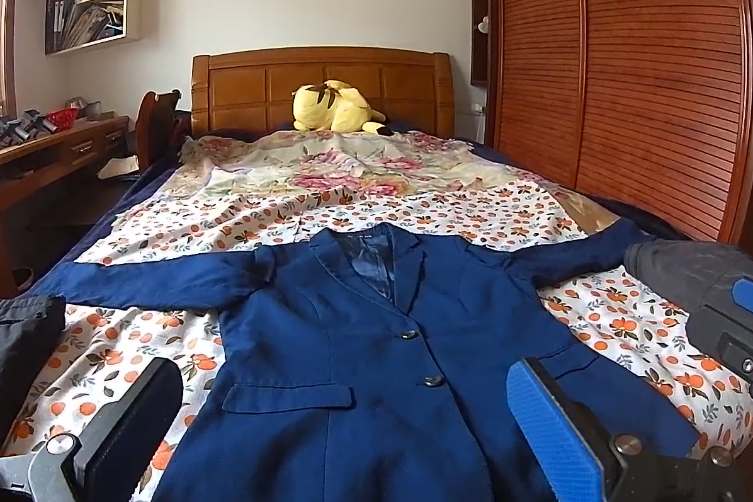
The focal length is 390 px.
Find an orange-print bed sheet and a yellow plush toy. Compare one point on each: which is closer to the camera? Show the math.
Orange-print bed sheet: pixel (613, 313), depth ≈ 46.9 cm
Yellow plush toy: pixel (334, 105), depth ≈ 166.9 cm
Comparison: 46.9 < 166.9
Closer to the camera: orange-print bed sheet
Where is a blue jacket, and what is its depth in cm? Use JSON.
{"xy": [354, 446], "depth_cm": 27.6}
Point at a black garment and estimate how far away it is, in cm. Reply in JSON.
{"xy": [676, 278], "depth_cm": 44.5}
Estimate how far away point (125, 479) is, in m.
0.071
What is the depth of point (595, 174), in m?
1.026
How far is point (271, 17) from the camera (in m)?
1.720
